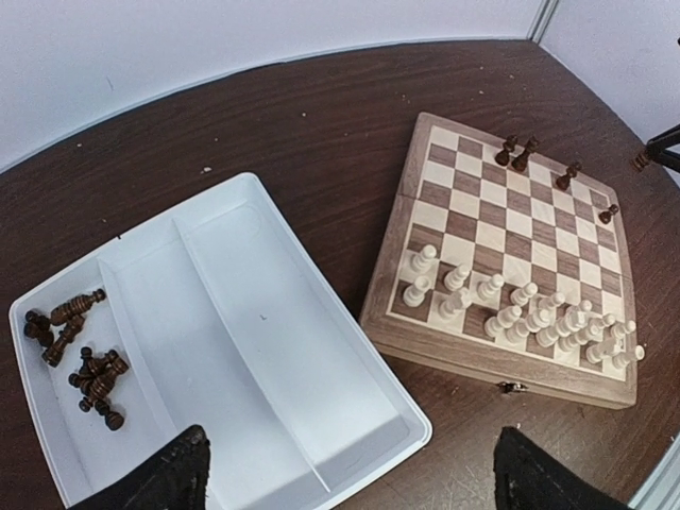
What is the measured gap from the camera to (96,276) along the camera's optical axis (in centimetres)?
27.3

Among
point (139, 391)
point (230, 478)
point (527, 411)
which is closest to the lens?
point (230, 478)

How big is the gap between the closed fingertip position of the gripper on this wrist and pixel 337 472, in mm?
176

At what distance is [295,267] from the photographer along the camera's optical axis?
31.3cm

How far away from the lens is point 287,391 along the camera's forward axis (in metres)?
0.262

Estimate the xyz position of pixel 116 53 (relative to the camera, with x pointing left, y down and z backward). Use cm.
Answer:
(31.1, -28.2, -34.9)

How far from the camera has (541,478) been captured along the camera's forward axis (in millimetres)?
64

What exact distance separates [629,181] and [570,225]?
0.243m

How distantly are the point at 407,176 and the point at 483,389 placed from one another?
213 mm

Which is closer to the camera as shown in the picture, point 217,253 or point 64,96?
point 217,253

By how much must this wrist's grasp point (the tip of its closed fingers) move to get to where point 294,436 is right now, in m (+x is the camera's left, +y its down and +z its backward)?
(0.042, 0.075, -0.153)

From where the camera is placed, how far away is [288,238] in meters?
0.290

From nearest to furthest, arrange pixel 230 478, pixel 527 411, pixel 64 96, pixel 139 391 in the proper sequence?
pixel 230 478
pixel 139 391
pixel 527 411
pixel 64 96

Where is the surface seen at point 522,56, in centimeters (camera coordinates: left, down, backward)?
(-34.8, -42.1, -58.2)

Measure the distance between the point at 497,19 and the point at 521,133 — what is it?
0.371 metres

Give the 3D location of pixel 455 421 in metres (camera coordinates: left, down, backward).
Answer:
(-0.086, 0.127, -0.265)

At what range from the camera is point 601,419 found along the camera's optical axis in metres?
0.270

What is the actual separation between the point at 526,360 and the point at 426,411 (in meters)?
0.095

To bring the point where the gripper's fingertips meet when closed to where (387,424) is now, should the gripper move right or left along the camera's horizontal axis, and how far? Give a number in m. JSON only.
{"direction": "right", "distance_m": 0.028}

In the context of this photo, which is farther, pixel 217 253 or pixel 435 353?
pixel 217 253

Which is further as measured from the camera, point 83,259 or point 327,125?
point 327,125

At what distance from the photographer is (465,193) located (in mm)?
344

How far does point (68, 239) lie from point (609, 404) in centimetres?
57.9

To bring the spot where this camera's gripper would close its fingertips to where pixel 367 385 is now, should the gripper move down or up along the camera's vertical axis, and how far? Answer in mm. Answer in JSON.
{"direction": "down", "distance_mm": 41}

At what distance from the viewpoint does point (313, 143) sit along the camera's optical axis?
1.281ft

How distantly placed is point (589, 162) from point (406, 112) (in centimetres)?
29.1

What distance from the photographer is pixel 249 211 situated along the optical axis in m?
0.333
